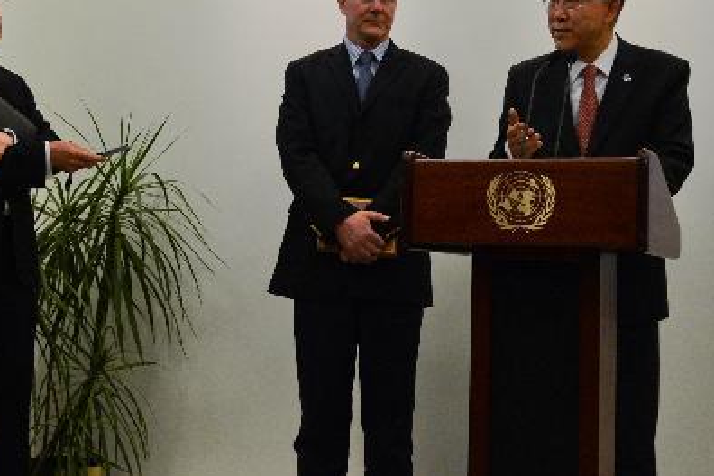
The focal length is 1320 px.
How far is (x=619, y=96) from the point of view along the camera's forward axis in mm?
3529

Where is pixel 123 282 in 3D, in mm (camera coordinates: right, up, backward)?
(-749, -143, -4192)

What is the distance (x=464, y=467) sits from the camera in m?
4.26

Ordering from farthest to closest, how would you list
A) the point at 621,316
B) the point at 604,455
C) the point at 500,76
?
1. the point at 500,76
2. the point at 621,316
3. the point at 604,455

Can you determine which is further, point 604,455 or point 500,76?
point 500,76

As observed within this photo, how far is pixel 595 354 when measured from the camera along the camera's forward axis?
2784 millimetres

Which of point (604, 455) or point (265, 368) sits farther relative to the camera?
point (265, 368)

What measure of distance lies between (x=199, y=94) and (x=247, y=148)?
0.28 m

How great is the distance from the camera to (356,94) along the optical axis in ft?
12.5

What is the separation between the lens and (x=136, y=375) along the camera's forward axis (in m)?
4.65

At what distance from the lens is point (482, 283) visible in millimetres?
2886

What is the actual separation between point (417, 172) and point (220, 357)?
194cm

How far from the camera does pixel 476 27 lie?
4409mm

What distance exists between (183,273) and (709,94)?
1820 millimetres

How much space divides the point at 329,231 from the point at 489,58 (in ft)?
3.58

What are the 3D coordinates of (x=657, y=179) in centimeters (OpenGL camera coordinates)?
(61, 12, -283)

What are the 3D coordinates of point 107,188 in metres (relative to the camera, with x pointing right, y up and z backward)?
(-0.82, 0.16, -4.27)

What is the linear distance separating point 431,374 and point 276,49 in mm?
1243

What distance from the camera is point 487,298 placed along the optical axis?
2884 millimetres

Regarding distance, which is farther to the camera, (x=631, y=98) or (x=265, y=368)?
(x=265, y=368)

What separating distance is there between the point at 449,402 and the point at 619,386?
38.1 inches

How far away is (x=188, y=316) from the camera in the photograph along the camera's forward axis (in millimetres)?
4615

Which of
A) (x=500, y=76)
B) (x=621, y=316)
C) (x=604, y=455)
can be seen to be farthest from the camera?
(x=500, y=76)
